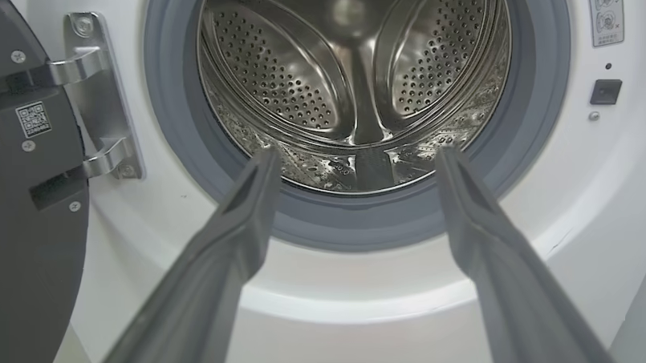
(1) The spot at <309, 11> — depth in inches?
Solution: About 25.5 in.
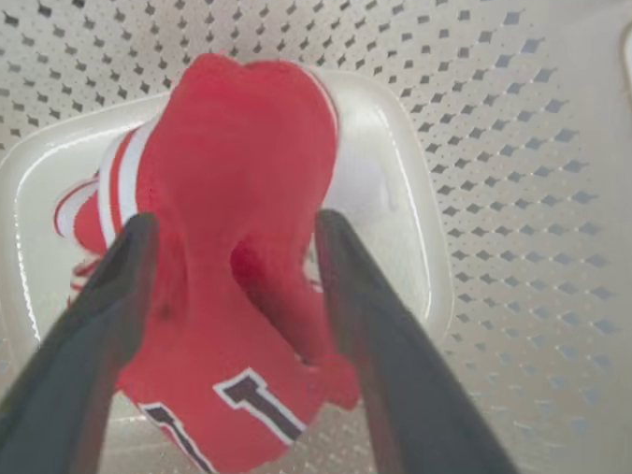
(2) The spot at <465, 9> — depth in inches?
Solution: About 8.1 in.
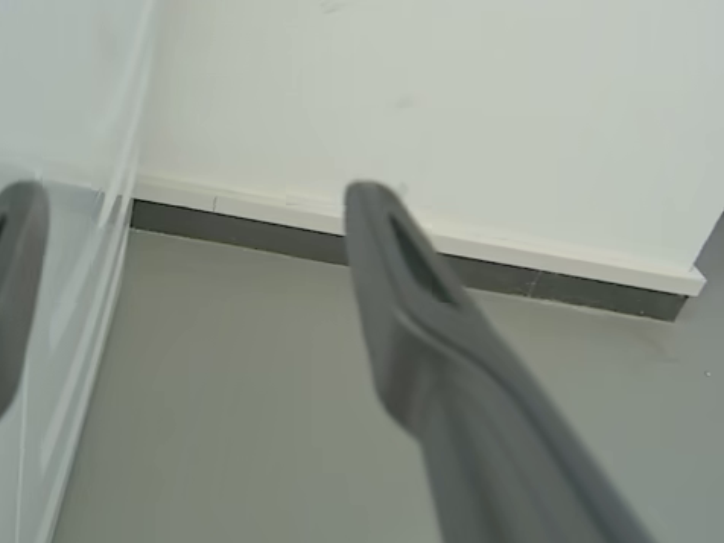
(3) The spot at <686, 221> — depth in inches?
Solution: About 39.6 in.
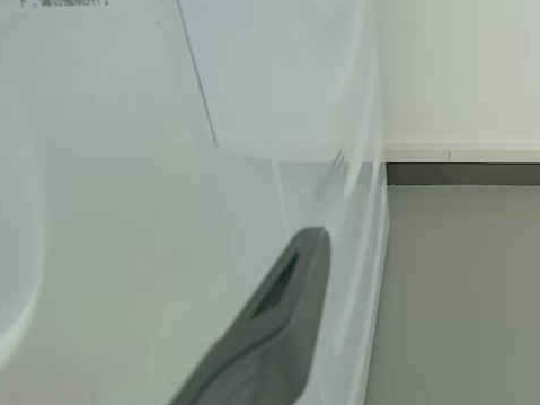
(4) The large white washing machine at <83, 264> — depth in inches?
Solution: About 10.9 in.
